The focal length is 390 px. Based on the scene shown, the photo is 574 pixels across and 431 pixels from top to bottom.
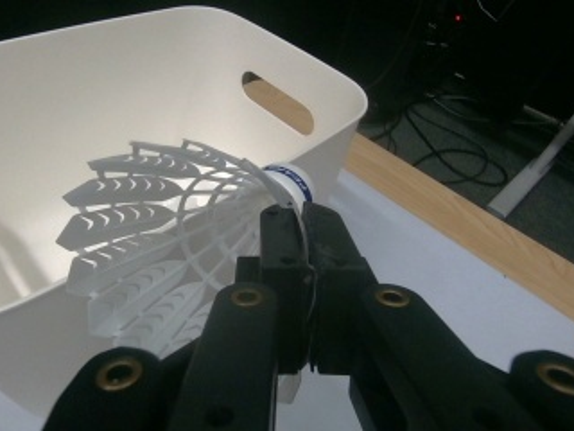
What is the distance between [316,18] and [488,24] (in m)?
0.67

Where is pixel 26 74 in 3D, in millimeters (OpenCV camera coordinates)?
(-173, -93, 244)

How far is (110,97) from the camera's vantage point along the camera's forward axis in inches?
11.80

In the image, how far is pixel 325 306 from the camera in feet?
0.26

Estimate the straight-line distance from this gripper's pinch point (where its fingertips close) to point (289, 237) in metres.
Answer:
0.02

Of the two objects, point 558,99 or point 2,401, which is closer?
point 2,401

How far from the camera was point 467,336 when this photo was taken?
0.32m

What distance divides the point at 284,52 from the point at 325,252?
24.2cm

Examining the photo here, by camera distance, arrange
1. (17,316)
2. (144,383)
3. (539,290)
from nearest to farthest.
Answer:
(144,383)
(17,316)
(539,290)

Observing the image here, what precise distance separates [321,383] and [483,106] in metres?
1.86

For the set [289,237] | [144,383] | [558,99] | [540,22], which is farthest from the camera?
[558,99]

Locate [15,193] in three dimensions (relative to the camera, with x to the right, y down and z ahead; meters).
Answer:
(-0.208, -0.017, 0.283)

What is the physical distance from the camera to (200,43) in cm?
32.3

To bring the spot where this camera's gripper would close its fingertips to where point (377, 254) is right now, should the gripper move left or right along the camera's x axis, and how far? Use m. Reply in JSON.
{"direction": "right", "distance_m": 0.081}

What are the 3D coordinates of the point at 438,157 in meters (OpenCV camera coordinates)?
(0.599, -0.232, 1.597)

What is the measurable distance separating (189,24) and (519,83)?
151.0 centimetres

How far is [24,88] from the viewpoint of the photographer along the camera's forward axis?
248 millimetres

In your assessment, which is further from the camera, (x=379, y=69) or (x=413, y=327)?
(x=379, y=69)

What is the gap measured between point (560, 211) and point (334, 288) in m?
1.71

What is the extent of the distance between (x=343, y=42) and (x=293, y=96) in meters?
1.24

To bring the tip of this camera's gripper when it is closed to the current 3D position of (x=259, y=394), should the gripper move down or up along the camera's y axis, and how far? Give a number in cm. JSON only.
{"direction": "down", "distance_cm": 1.7}

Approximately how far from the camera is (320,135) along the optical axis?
0.980 feet

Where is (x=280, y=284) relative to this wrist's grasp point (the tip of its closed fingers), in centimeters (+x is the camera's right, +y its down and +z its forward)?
(-0.2, 0.8, -3.3)

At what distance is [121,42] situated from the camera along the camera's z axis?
11.09 inches

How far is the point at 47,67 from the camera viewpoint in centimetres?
25.2

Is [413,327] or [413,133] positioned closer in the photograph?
[413,327]

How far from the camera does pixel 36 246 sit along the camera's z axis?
0.30 metres
